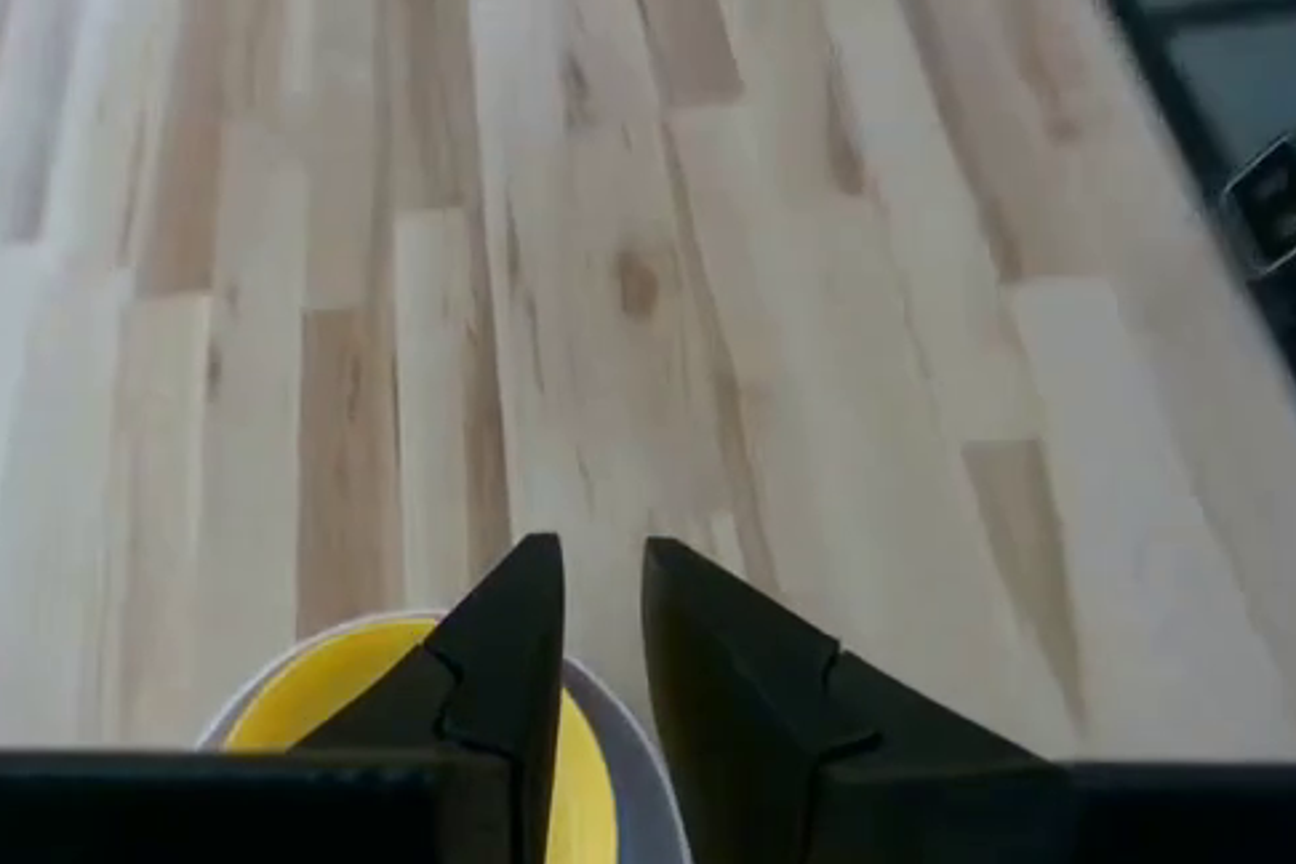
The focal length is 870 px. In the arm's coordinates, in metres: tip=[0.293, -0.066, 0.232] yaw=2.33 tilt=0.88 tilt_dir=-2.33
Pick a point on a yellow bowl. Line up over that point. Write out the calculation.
Yellow bowl: at (345, 662)
Spot straight below the gripper: (601, 779)
Error right in the picture ≈ -0.076 m
Error up in the picture ≈ 0.035 m
Picture right, in the arm's axes = (cos(yaw), sin(yaw)) = (cos(2.33), sin(2.33)) = (-0.688, 0.725)
Picture up, in the arm's axes = (-sin(yaw), cos(yaw)) = (-0.725, -0.688)
Move = error right × picture right + error up × picture up = -0.076 × (-0.688, 0.725) + 0.035 × (-0.725, -0.688) = (0.027, -0.079) m
New position = tip + move = (0.293, -0.066) + (0.027, -0.079) = (0.320, -0.145) m
Length of the move = √(0.027² + (-0.079)²) = 0.083 m
Lined up before the move (within 0.02 m)? 0.083 ≥ 0.02, so no
